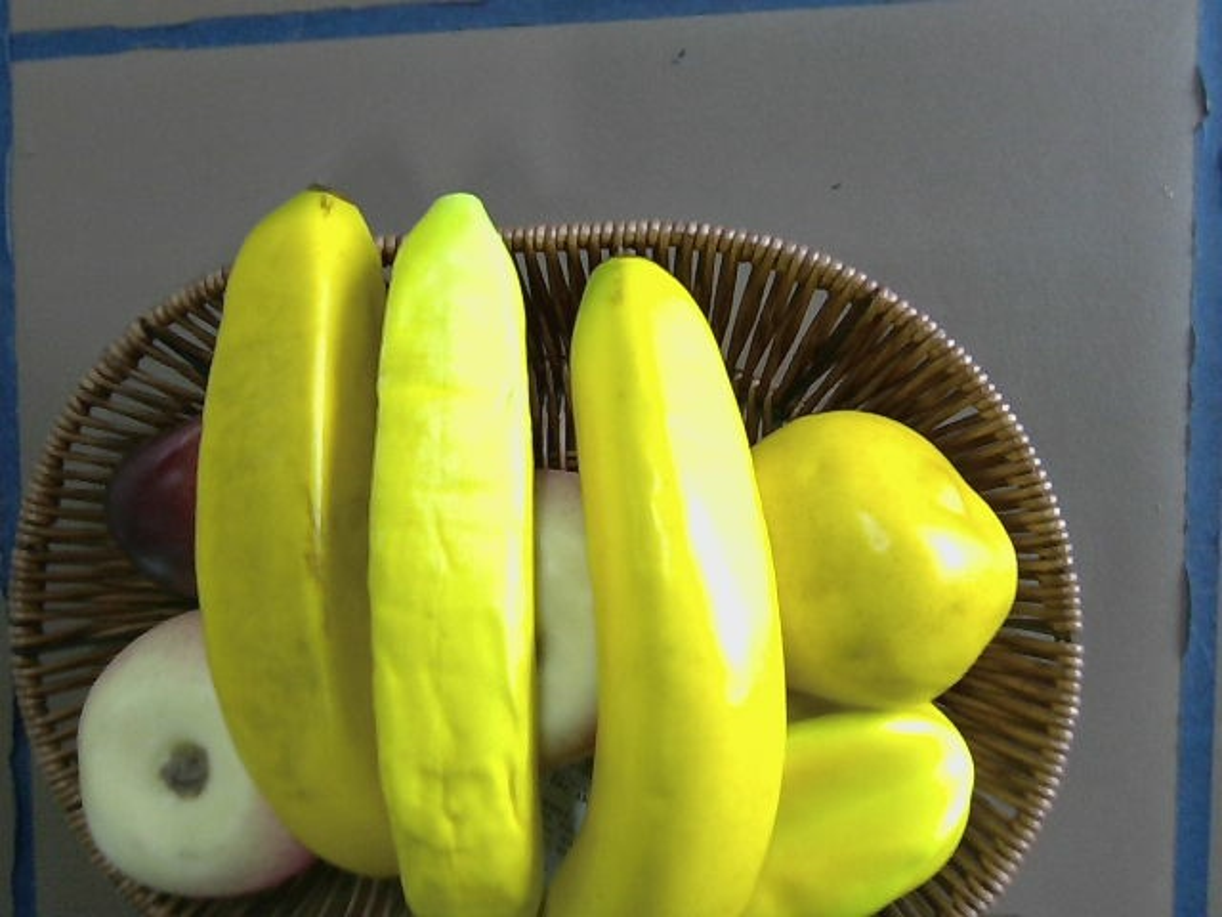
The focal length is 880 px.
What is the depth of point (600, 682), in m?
0.20
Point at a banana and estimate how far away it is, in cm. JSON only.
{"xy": [287, 447], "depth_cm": 20.1}
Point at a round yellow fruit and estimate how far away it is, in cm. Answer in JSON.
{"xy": [892, 558], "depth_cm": 20.2}
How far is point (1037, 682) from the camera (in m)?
0.24
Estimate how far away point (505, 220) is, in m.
0.29
